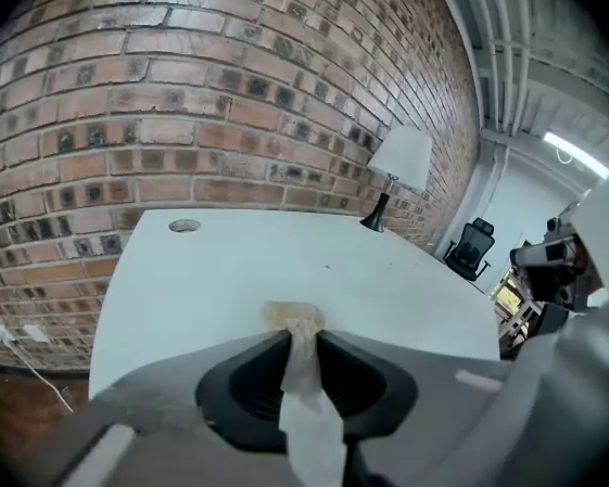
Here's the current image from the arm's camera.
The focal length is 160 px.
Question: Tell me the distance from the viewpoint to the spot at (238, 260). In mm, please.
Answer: approximately 225 millimeters

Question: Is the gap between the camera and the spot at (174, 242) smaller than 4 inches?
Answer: nope

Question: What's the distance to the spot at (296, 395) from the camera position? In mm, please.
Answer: approximately 88 millimeters

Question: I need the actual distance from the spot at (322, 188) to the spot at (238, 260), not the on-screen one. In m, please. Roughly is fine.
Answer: approximately 0.39 meters

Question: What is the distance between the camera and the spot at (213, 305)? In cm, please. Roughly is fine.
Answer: approximately 15 centimeters

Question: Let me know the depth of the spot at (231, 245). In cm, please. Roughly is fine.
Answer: approximately 25 centimeters

